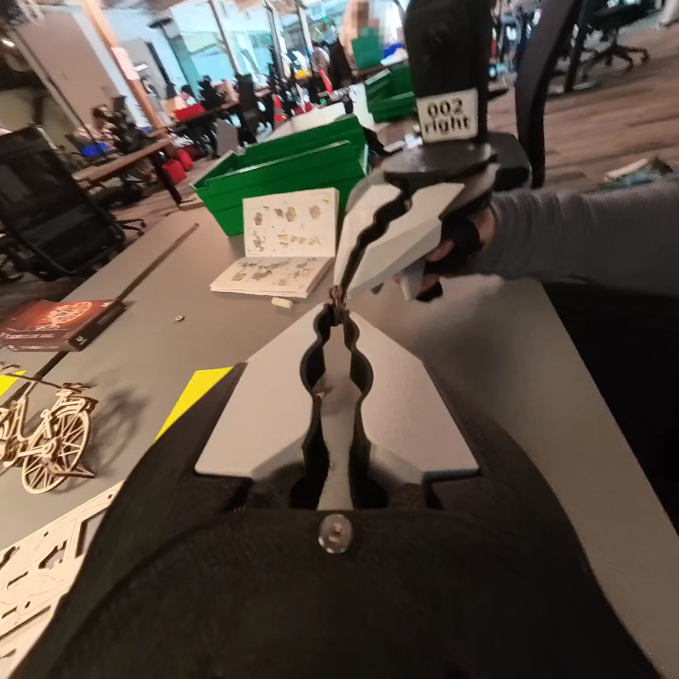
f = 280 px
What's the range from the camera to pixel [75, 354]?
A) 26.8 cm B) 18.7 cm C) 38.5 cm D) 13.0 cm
C
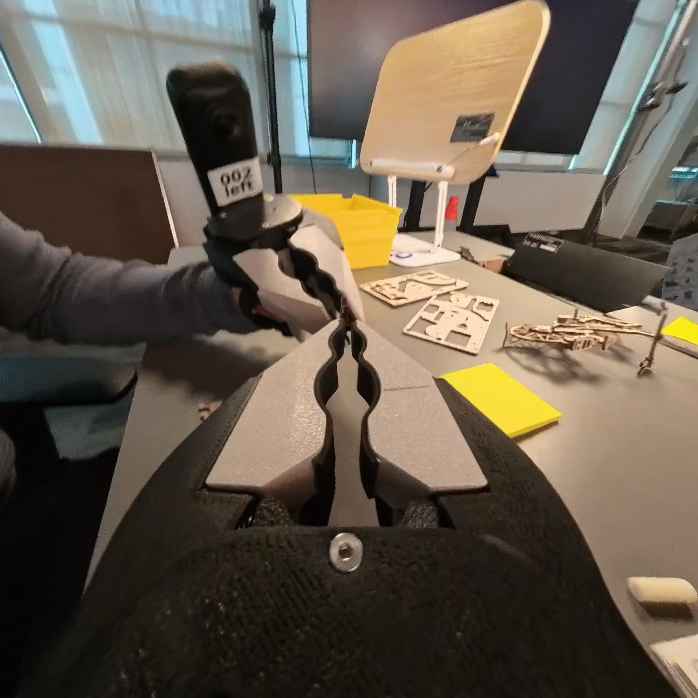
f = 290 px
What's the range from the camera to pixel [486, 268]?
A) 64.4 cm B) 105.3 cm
A
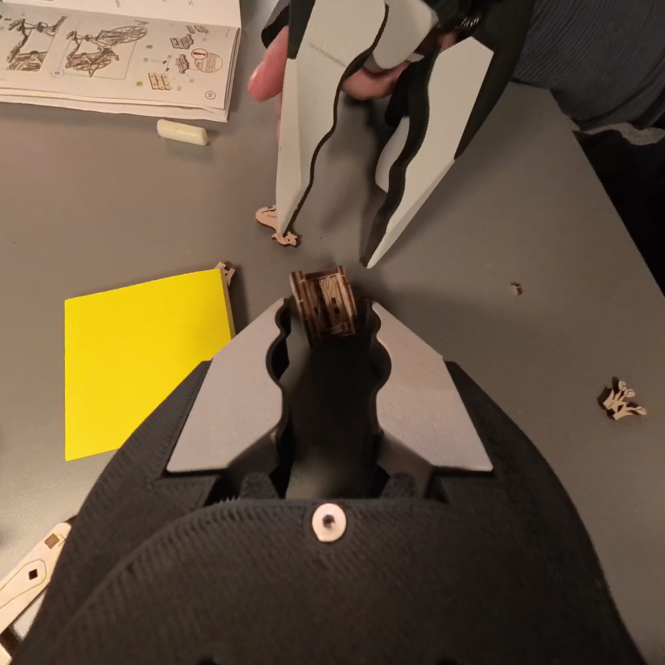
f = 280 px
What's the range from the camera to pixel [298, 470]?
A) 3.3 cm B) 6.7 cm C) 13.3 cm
C
